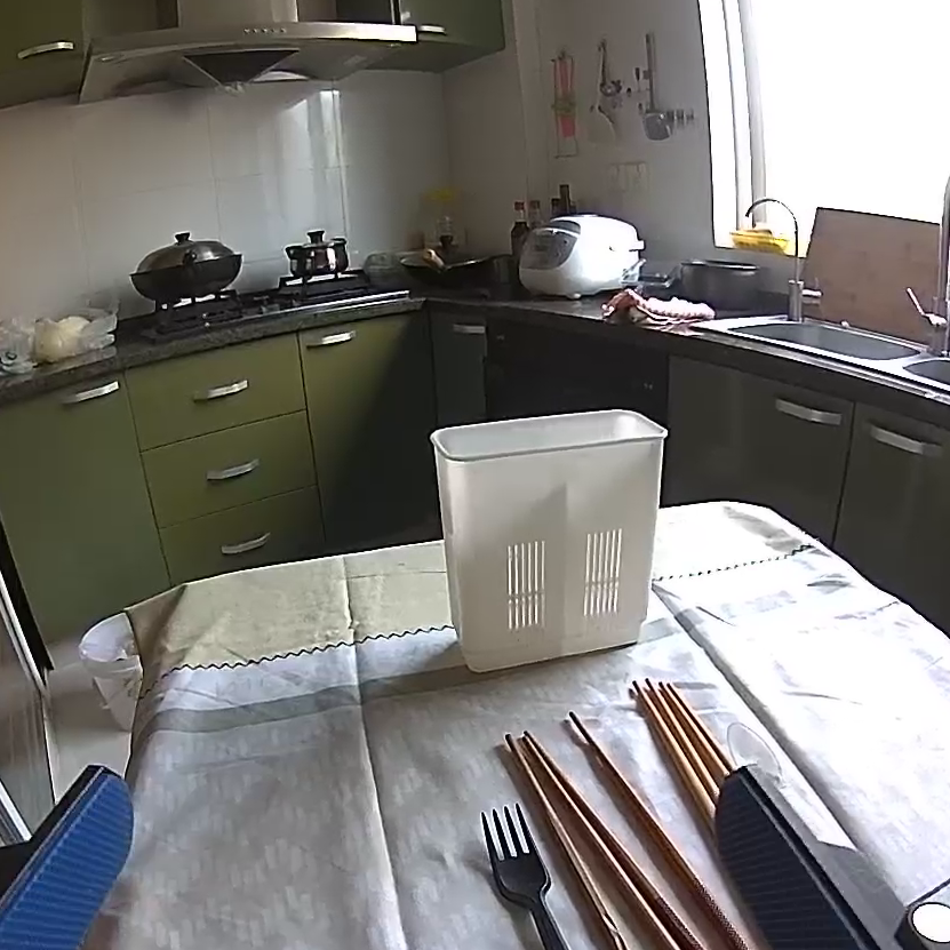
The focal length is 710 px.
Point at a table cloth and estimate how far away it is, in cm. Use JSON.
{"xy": [257, 860], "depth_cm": 34.9}
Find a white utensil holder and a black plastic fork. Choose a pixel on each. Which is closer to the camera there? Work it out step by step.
White utensil holder: pixel (551, 540), depth ≈ 43.8 cm
Black plastic fork: pixel (551, 945), depth ≈ 28.7 cm
Compare the depths: 28.7 < 43.8
Closer to the camera: black plastic fork
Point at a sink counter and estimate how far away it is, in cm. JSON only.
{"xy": [943, 368], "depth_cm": 102.4}
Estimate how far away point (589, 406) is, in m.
1.468
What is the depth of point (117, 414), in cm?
160.2
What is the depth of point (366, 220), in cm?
224.6
